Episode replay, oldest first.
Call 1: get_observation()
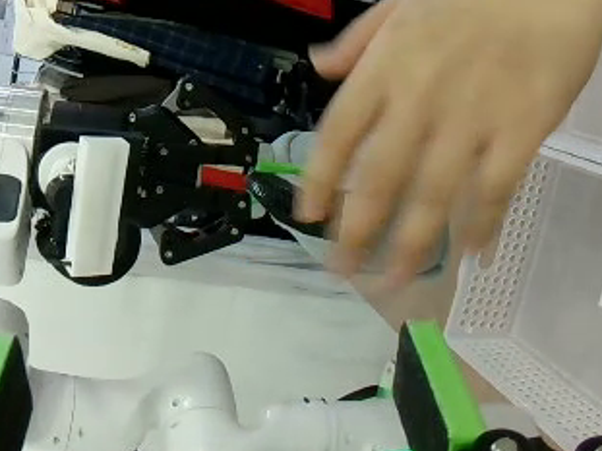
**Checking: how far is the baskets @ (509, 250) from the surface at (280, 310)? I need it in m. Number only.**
1.49

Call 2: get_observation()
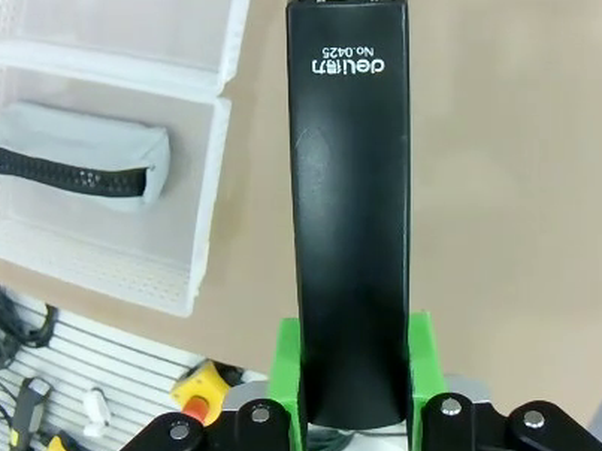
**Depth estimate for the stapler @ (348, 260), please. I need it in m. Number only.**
0.12

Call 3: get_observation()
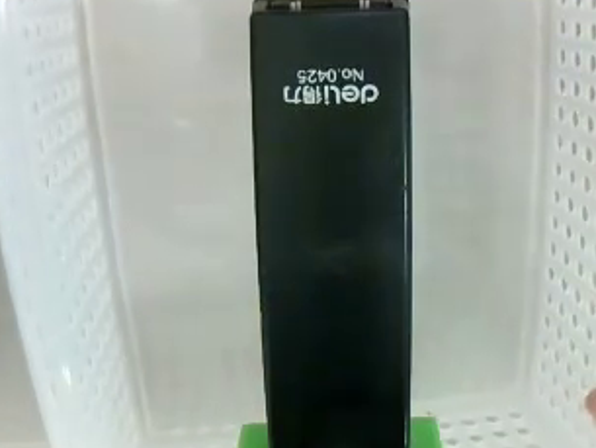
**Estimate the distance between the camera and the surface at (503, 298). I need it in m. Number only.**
0.31

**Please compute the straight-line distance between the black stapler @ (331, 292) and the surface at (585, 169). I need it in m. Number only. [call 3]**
0.17

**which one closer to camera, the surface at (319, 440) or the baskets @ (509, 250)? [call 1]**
baskets @ (509, 250)

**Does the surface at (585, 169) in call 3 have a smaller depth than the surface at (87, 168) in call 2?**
yes

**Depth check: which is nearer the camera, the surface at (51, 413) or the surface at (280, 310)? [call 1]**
surface at (51, 413)

